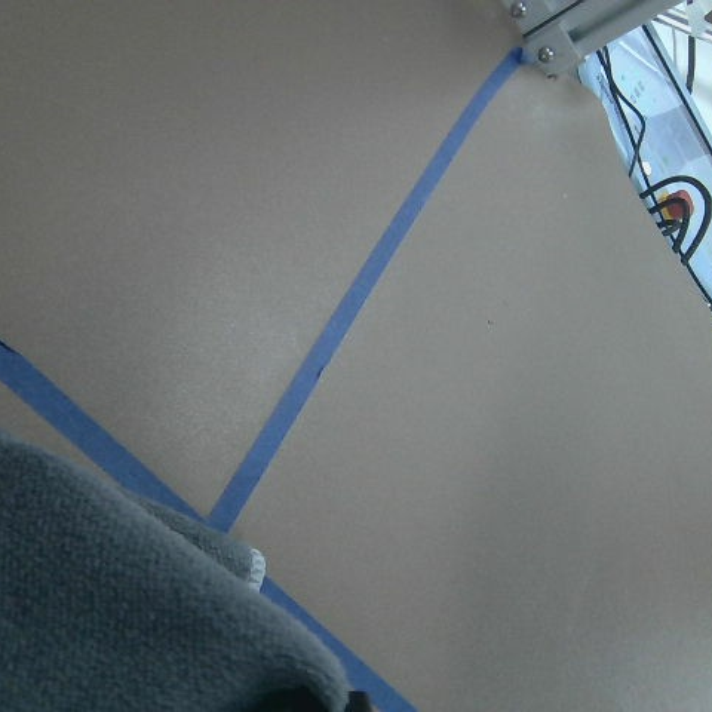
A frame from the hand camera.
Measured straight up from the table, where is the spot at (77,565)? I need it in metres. 0.034
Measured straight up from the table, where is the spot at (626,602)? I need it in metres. 0.000
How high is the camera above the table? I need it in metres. 0.215
